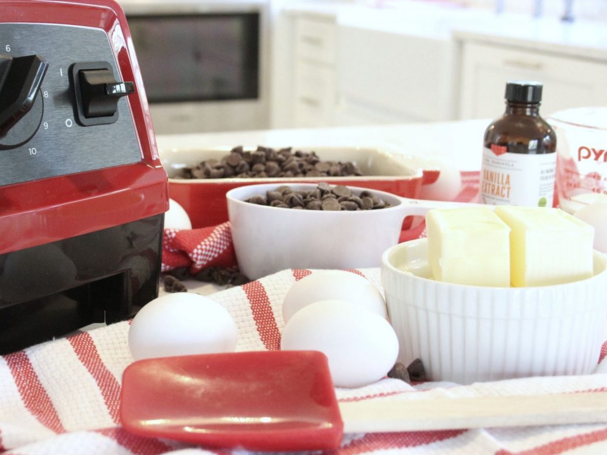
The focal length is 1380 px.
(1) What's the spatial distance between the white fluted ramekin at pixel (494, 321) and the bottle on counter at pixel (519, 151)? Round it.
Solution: 21 cm.
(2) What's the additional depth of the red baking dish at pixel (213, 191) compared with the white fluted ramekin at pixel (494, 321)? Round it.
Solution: 24 cm.
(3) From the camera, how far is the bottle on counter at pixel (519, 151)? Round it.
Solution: 86 cm.
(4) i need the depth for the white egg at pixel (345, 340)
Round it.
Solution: 68 cm.
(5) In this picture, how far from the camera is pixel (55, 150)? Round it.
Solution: 74 cm.
